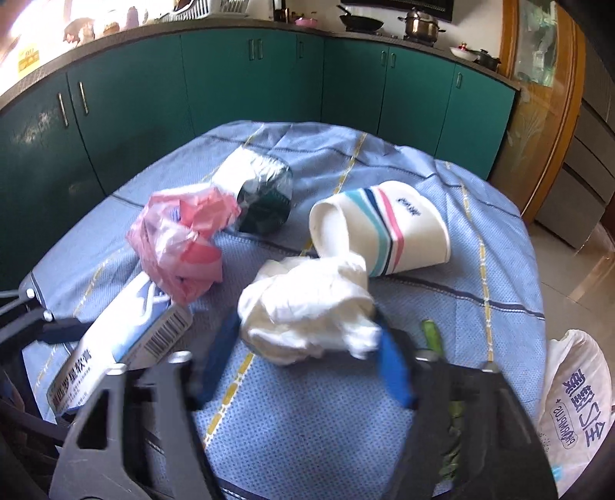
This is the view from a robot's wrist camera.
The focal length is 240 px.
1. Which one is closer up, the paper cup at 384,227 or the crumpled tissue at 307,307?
the crumpled tissue
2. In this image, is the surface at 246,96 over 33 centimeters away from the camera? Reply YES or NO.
YES
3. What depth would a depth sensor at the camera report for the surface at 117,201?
23.4 centimeters
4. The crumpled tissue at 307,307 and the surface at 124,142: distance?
69.8 centimeters
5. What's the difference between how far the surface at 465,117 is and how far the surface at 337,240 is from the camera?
91.0 centimeters
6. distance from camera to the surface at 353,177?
25.5 centimeters
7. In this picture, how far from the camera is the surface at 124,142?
46.5 centimeters
